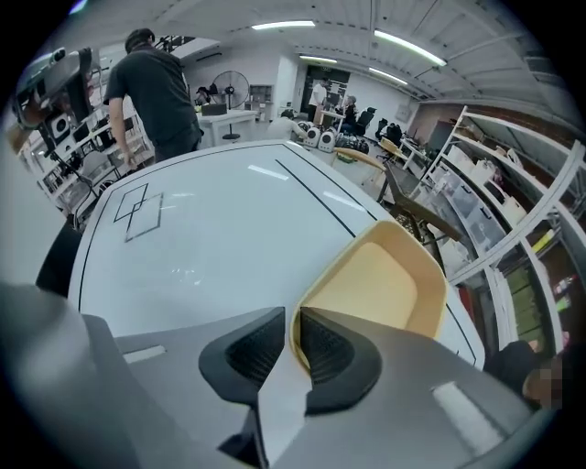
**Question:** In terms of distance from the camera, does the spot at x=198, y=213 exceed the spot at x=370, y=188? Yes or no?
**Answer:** no

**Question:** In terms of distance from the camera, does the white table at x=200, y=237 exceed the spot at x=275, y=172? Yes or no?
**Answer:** no

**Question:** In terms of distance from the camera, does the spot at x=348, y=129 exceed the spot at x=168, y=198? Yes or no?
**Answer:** yes

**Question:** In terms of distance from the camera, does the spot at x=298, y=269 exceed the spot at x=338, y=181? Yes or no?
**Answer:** no

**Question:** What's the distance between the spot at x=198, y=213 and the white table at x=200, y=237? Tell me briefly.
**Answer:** Best guess: 4.7 centimetres.

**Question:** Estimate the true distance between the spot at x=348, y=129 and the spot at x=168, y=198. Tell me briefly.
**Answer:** Around 417.4 centimetres.

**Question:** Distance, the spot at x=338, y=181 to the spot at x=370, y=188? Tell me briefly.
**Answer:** They're about 219.2 centimetres apart.

